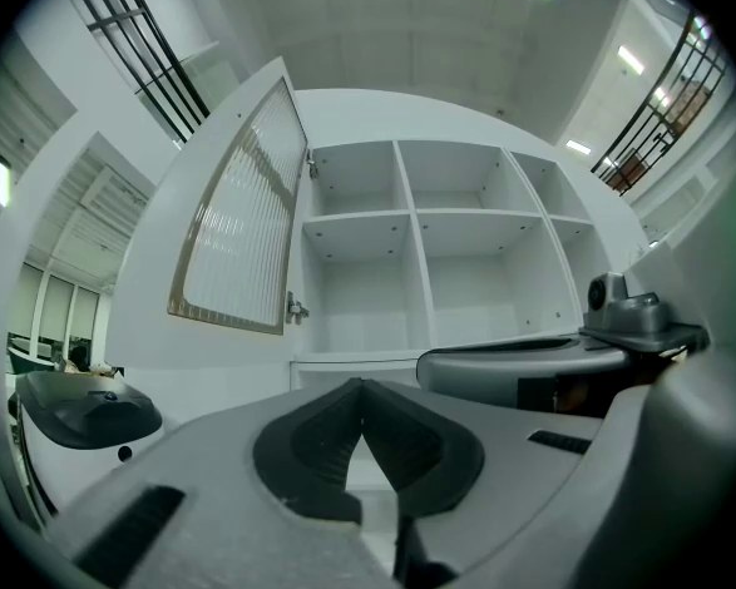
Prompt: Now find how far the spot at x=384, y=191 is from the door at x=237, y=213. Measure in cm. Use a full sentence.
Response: The real-world distance between the door at x=237, y=213 and the spot at x=384, y=191 is approximately 64.7 cm.

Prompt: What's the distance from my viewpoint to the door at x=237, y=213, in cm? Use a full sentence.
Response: From where the picture was taken, the door at x=237, y=213 is about 20.6 cm away.

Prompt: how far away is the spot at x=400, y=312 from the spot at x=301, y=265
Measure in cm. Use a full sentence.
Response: The distance of the spot at x=301, y=265 from the spot at x=400, y=312 is about 33.0 cm.

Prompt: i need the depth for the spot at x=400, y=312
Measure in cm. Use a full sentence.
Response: The camera sees the spot at x=400, y=312 at a depth of 58.9 cm.

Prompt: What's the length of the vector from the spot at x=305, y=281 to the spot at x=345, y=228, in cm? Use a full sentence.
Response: The spot at x=305, y=281 and the spot at x=345, y=228 are 16.7 cm apart.

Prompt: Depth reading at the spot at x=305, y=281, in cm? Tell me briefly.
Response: The spot at x=305, y=281 sits 44.9 cm from the camera.

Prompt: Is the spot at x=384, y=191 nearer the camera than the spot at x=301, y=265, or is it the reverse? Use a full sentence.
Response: The nearer to the camera, of the spot at x=384, y=191 and the spot at x=301, y=265, is the spot at x=301, y=265.

